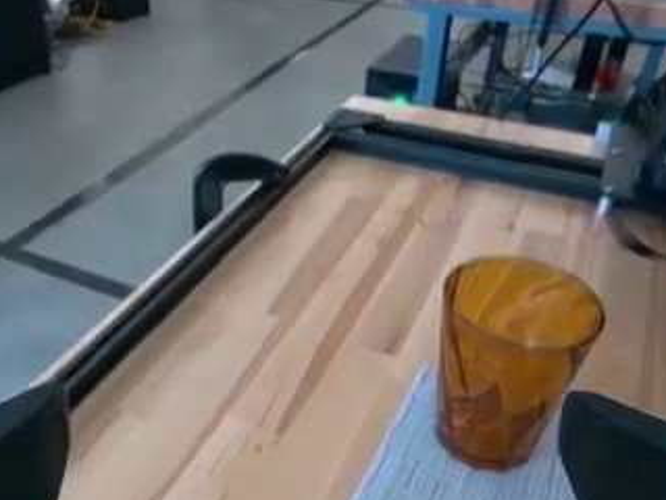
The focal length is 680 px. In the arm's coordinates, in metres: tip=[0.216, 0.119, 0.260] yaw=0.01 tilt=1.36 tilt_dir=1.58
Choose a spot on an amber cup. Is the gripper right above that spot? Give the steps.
Amber cup: at (523, 311)
Spot straight below the gripper: below the image
Error right in the image ≈ 0.156 m
Error up in the image ≈ 0.290 m
Image right, in the arm's axes = (cos(yaw), sin(yaw)) = (cos(0.01), sin(0.01)) = (1.000, 0.010)
Image up, in the arm's axes = (-sin(yaw), cos(yaw)) = (-0.010, 1.000)
Move = error right * image right + error up * image up = 0.156 * (1.000, 0.010) + 0.290 * (-0.010, 1.000) = (0.153, 0.292) m
New position = tip + move = (0.216, 0.119) + (0.153, 0.292) = (0.369, 0.411) m
Distance to move = sqrt(0.153^2 + 0.292^2) = 0.330 m
Lined up (within 0.02 m)? 0.330 >= 0.02, so no
